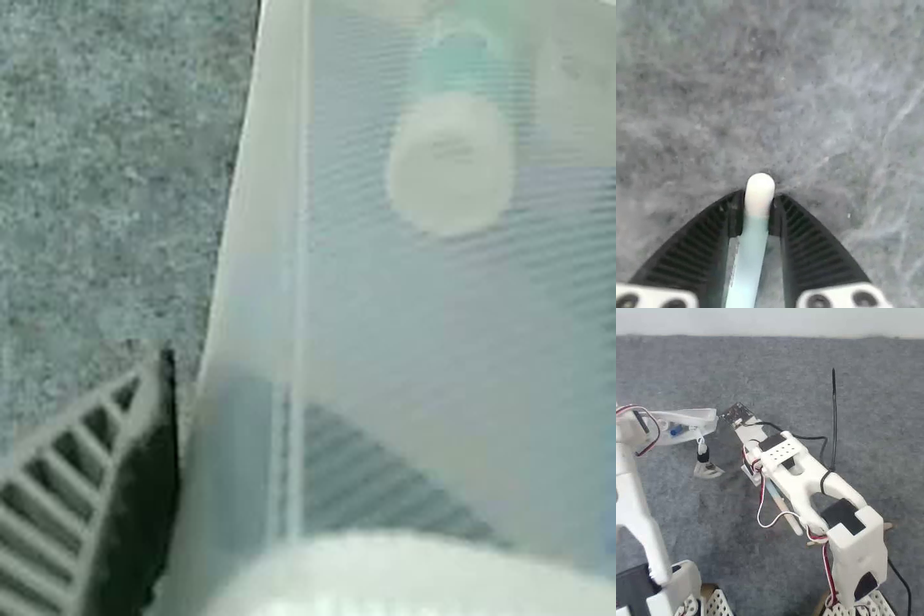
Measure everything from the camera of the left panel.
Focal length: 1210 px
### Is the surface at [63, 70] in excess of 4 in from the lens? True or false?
true

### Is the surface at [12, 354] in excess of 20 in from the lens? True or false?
false

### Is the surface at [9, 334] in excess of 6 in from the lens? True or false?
true

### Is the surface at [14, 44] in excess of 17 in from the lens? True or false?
false

